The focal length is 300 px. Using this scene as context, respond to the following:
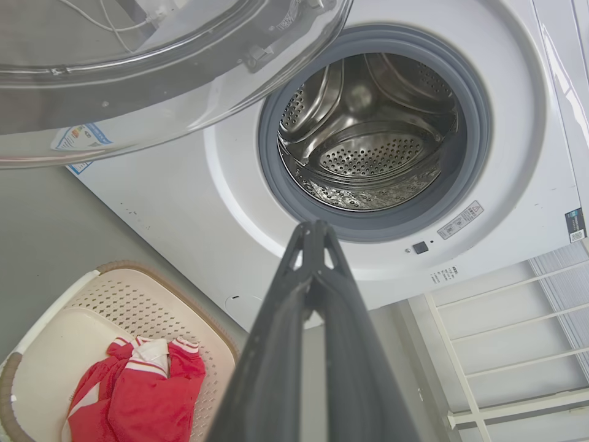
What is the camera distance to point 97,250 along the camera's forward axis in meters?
0.557

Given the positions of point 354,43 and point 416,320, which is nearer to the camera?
point 354,43

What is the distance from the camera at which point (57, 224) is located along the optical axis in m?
0.521

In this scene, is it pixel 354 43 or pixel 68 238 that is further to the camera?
pixel 68 238

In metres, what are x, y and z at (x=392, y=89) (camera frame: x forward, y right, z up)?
(0.727, 0.245, 0.330)

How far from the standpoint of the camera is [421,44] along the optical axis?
0.357 m

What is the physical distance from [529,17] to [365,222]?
0.365m

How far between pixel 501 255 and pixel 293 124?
22.65 inches

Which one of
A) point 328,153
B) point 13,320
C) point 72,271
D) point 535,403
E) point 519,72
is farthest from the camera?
point 535,403

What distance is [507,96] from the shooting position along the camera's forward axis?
36.7 cm

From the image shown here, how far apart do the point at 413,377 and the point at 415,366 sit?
0.248 feet

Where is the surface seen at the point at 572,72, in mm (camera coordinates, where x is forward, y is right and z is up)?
(327, 341, 183)

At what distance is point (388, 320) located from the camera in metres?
1.705

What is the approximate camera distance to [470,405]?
1.721 metres

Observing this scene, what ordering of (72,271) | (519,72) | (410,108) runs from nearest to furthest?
(519,72), (72,271), (410,108)

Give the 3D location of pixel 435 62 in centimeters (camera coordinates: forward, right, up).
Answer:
(36.4, 18.0, 20.4)

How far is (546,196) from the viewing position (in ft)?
1.373

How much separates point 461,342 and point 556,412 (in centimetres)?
58.9

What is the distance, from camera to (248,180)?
20.04 inches

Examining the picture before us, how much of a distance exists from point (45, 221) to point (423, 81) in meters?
0.792

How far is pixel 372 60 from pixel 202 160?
48.6 centimetres

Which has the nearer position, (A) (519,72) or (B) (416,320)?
(A) (519,72)

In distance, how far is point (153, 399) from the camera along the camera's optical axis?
0.435m
